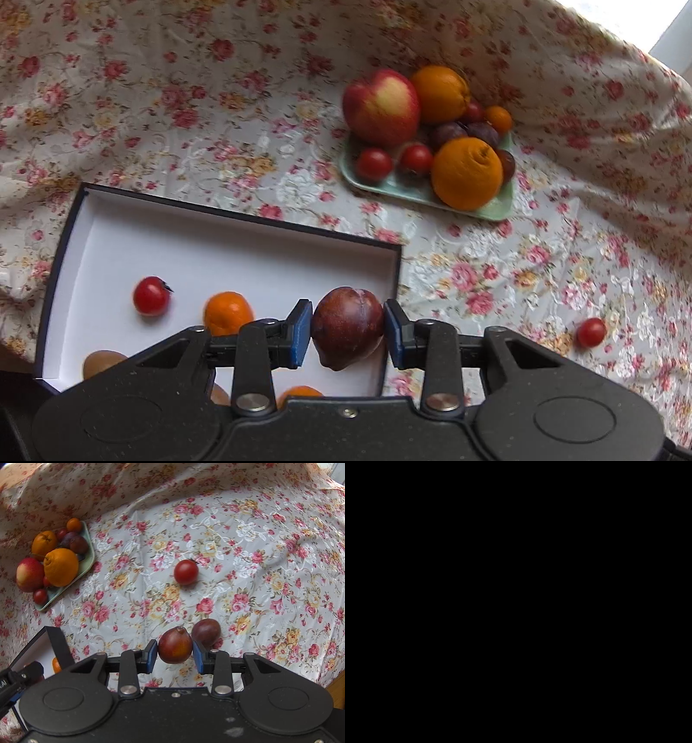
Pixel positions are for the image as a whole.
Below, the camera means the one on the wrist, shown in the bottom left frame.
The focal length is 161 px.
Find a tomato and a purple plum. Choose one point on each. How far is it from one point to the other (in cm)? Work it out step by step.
Tomato: pixel (185, 572), depth ≈ 20.3 cm
Purple plum: pixel (206, 632), depth ≈ 18.2 cm
Offset across the image ≈ 7.7 cm
Depth offset = 20.3 − 18.2 = 2.1 cm
Straight-line distance = √(offset across the image² + depth offset²) = √(7.7² + 2.1²) = 8.0 cm
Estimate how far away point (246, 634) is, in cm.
20.0
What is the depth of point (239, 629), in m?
0.20
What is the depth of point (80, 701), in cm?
4.2
